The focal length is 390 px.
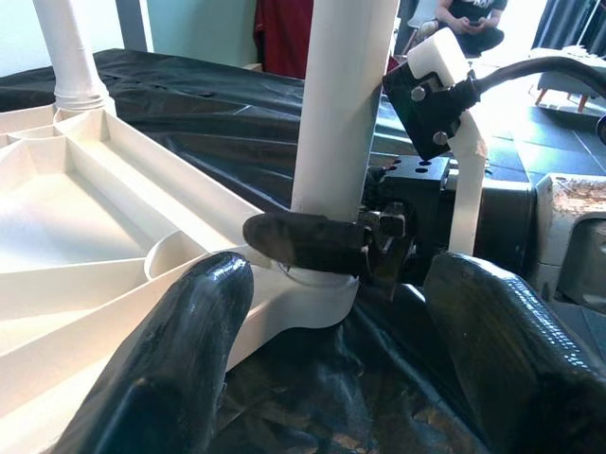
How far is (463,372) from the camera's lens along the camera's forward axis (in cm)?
8.0

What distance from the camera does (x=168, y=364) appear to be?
6.0cm

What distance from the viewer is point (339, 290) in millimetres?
207

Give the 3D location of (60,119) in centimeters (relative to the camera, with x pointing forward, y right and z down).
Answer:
(38.7, -24.3, -10.6)

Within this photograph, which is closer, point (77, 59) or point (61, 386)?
point (61, 386)

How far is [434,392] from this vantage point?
186mm

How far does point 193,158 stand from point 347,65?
0.255 meters

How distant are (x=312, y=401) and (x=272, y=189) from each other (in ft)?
0.666

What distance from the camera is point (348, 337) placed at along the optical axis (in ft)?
0.692

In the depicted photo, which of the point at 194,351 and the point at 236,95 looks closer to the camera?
the point at 194,351

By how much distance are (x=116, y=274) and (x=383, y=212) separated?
141mm

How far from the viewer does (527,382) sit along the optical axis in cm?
6.1

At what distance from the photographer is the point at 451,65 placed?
158mm

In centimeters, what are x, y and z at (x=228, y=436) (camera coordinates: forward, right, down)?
(16.7, -3.3, 9.1)

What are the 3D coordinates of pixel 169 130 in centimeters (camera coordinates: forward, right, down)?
(43.7, -15.2, -10.8)

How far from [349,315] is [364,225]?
2.49 inches

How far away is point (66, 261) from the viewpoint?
0.795 feet

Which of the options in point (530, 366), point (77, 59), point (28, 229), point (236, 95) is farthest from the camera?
point (236, 95)

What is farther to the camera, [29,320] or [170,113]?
[170,113]

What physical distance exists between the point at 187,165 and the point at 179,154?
9.9 cm

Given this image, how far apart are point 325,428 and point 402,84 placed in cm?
15.4

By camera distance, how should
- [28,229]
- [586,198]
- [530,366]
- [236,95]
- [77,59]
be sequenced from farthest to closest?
[236,95] → [77,59] → [28,229] → [586,198] → [530,366]

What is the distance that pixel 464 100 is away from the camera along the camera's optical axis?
0.512 feet
